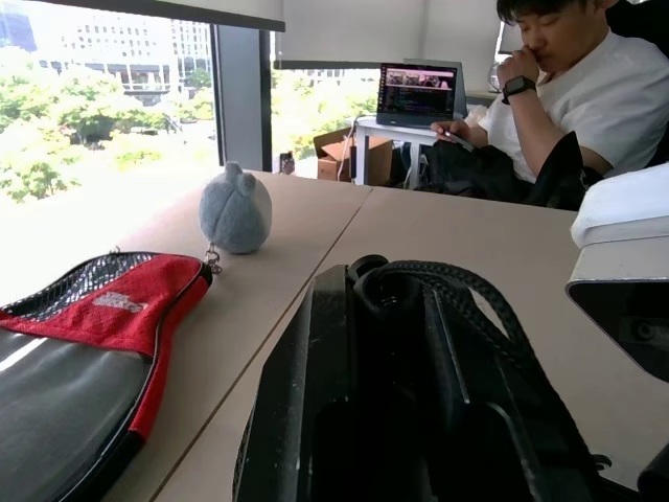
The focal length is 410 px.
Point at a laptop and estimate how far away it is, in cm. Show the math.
Location: (416, 93)
Edges: (379, 92), (454, 99)
Apparent span = sqrt((454 - 379)^2 + (99 - 92)^2) = 75 px
True span: about 21.5 cm
Distance = focal length * true span / apparent span = 410 * 21.5 / 75 = 117.5 cm
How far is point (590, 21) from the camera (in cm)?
80.5
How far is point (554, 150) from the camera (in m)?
0.77
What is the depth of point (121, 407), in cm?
20.8
